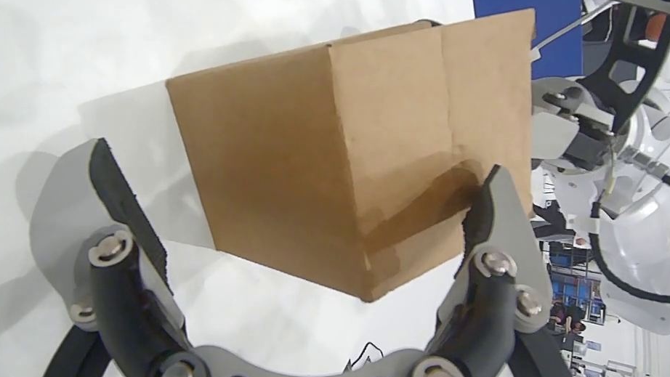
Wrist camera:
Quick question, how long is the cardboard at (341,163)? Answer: About 14.0 cm.
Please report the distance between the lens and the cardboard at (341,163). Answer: About 9.4 cm.
